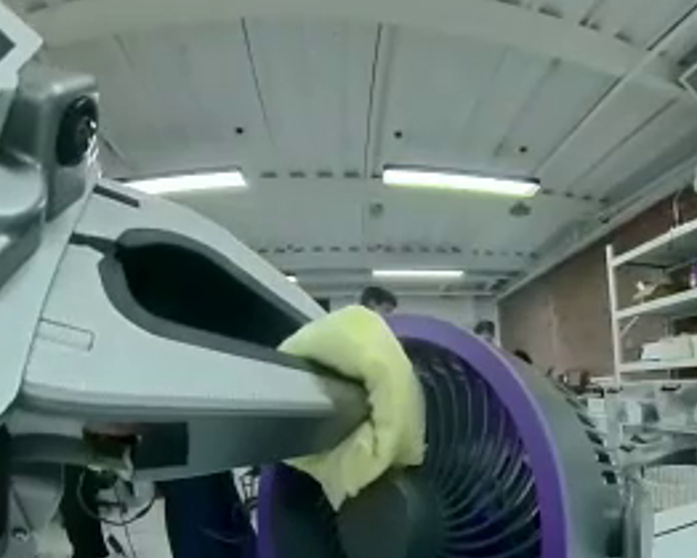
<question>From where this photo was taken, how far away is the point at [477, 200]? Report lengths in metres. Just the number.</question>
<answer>4.259</answer>
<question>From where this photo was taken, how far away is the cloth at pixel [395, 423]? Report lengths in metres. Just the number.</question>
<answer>0.137</answer>
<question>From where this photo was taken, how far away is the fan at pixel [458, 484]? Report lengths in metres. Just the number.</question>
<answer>0.127</answer>
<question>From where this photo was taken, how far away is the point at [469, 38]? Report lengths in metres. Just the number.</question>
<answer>2.303</answer>
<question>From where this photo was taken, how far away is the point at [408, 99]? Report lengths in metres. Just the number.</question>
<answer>2.926</answer>
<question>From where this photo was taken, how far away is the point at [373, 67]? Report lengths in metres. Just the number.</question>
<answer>2.680</answer>
